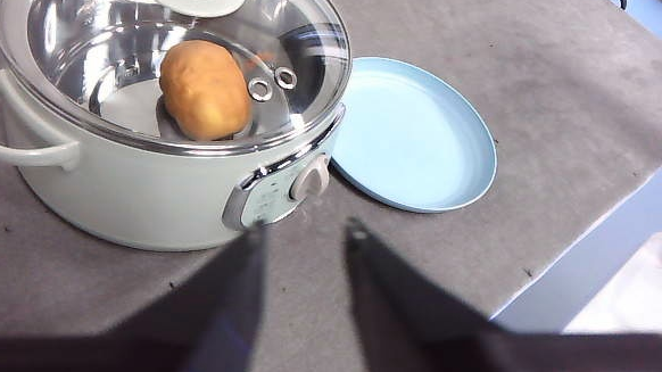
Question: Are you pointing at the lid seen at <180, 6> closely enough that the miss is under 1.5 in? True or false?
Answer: False.

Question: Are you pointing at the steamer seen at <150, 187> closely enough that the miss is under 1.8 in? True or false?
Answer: False.

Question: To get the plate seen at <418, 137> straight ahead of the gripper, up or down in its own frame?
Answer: In the gripper frame, pointing straight at the plate seen at <418, 137> requires the gripper to move down.

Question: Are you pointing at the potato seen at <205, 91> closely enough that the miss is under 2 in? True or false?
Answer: False.

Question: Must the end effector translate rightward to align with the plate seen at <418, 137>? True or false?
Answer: True.

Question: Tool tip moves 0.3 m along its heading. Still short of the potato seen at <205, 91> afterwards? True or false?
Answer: False.

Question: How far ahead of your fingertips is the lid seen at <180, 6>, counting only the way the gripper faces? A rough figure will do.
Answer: The axial distance from the jaws to the lid seen at <180, 6> is 9 in.

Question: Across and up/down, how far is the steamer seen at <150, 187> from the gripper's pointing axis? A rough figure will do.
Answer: The alignment correction needed for the steamer seen at <150, 187> in the gripper's own frame is 4 in to the left and 3 in down.

